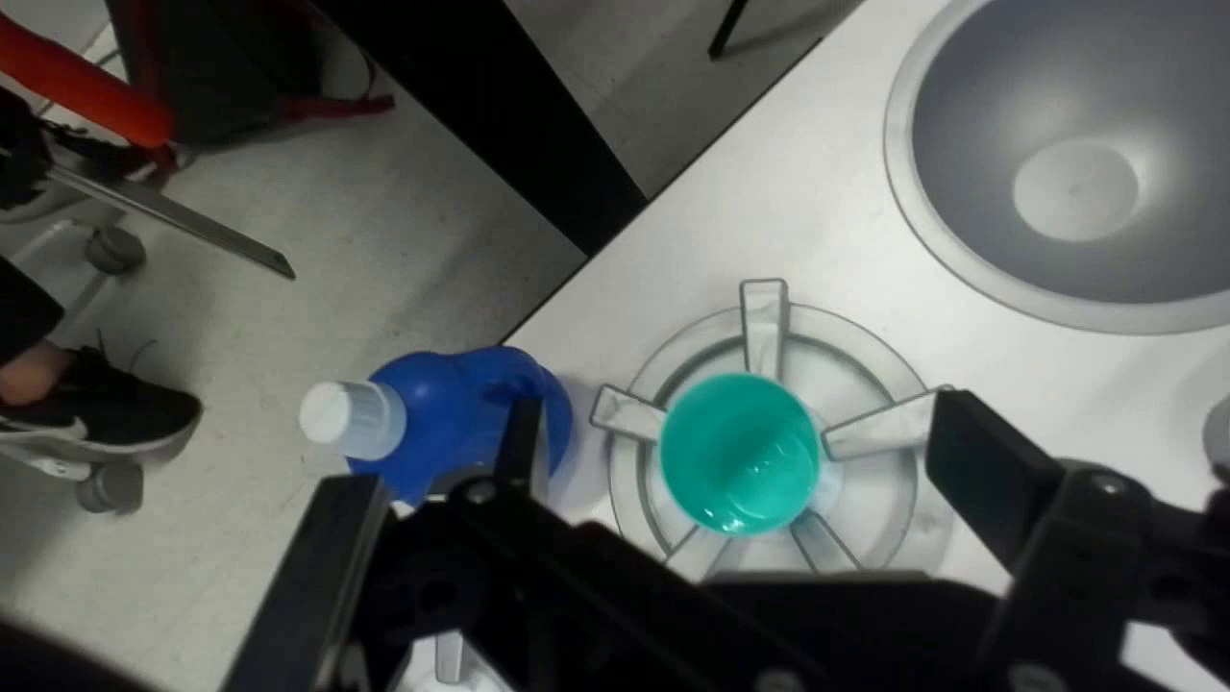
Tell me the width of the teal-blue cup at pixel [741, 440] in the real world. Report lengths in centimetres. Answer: 4.5 centimetres
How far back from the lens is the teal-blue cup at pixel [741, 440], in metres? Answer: 0.204 metres
